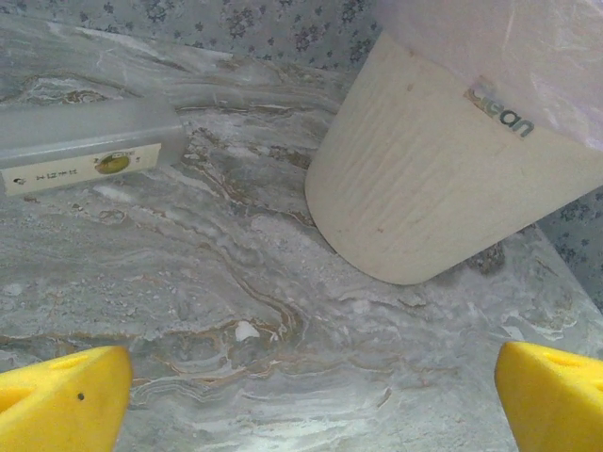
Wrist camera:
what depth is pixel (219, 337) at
About 317 millimeters.
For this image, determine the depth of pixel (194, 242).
About 356 millimeters.
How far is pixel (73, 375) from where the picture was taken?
About 74 millimeters.
